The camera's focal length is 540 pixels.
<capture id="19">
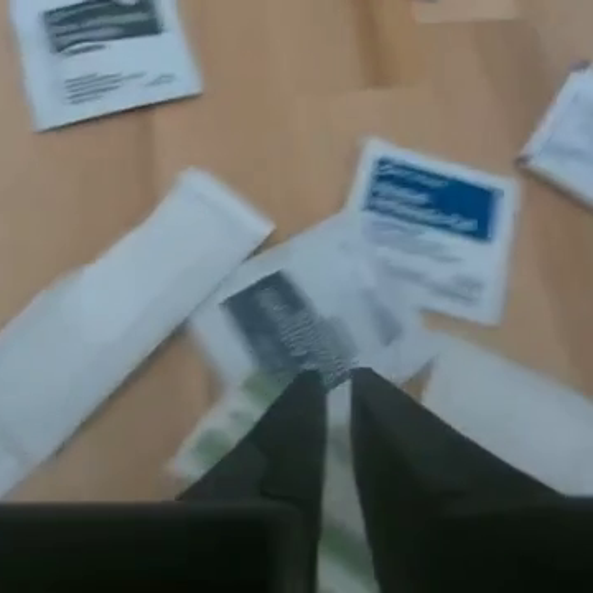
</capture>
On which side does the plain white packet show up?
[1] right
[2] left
2
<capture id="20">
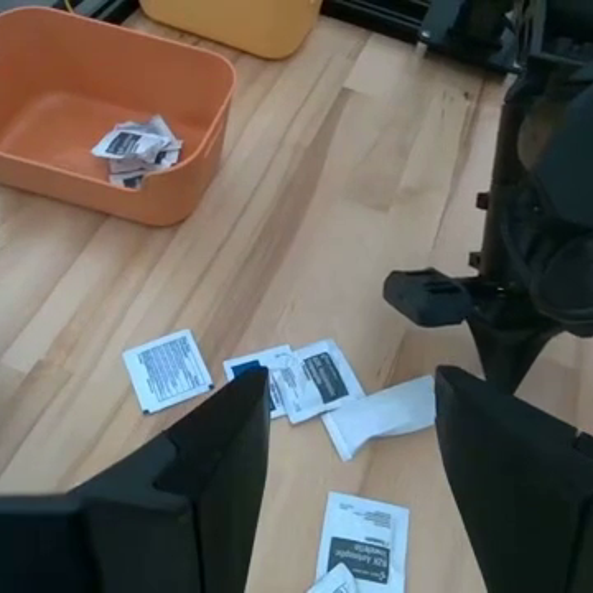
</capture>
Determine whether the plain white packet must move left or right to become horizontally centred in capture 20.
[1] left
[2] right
1
